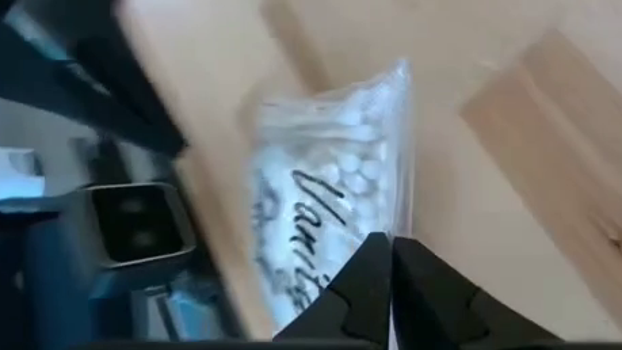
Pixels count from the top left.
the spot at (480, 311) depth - 6cm.
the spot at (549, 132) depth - 12cm.
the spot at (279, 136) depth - 16cm.
